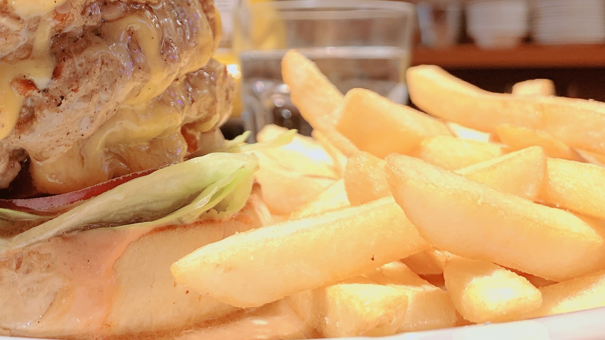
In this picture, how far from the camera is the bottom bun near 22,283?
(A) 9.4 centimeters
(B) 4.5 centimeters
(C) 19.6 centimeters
C
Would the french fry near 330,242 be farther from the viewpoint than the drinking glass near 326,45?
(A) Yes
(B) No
B
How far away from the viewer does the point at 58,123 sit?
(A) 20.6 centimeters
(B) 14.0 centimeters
A
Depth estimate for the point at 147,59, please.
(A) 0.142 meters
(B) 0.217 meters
B
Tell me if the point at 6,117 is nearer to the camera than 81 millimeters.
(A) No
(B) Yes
A
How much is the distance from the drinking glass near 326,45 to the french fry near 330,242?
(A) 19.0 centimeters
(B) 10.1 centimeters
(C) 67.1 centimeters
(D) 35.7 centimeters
A
